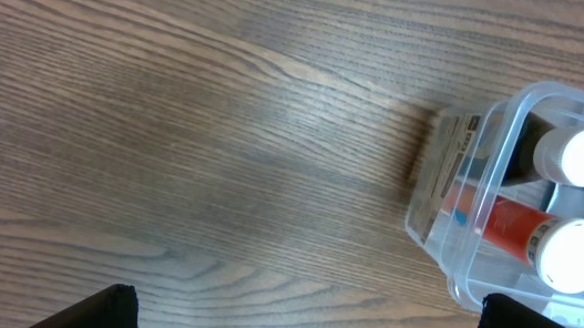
[request] What is the two-direction offset between the gripper axis and the white cap near <575, 151>? I need it in metres. Answer in a sentence.
[reply] Shift 0.132 m right and 0.008 m up.
[request] How much farther forward along the approach axis is the container near <467, 153> than the fingertips? I need it in metres. Tell me briefly.
[reply] Approx. 0.130 m.
[request] how far forward must the claw go to be level with the white cap near <575, 151>
I need it in metres. Tell me briefly.
[reply] About 0.092 m.
[request] Sideways, where's the container near <467, 153> compared to the fingertips? I need it in metres. Tell me briefly.
[reply] 0.097 m right or so.
